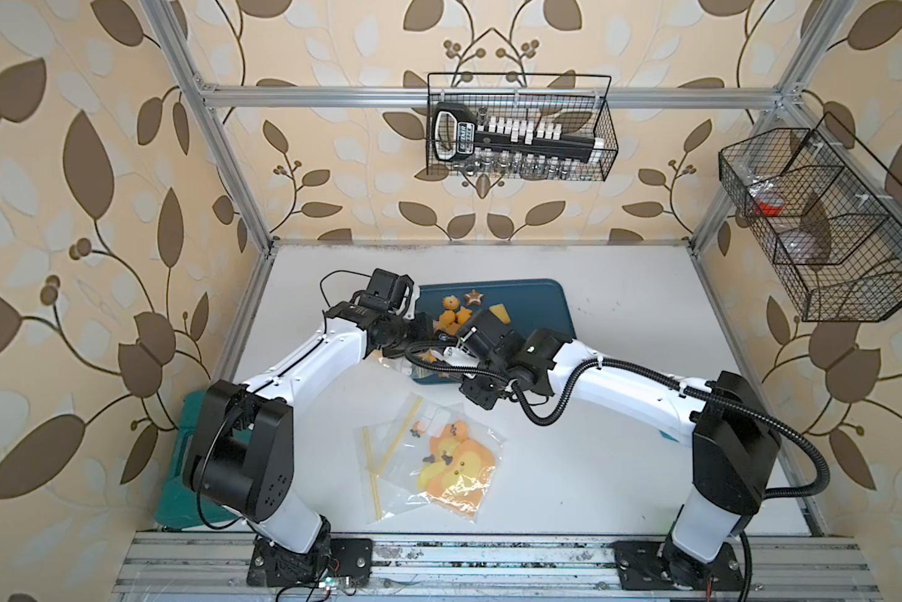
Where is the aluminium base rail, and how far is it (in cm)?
(154, 566), 76.5 cm
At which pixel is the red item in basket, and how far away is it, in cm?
(760, 207), 82.4 cm
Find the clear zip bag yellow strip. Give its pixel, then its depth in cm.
(394, 449), 88.5 cm
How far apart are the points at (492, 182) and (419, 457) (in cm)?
65.4
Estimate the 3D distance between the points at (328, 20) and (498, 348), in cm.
68.2
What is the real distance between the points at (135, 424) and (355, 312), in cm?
47.3
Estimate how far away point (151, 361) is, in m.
0.83
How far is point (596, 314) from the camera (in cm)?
108.4
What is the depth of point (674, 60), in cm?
89.0
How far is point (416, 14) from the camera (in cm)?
83.1
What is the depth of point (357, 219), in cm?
121.3
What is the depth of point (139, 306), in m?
0.80
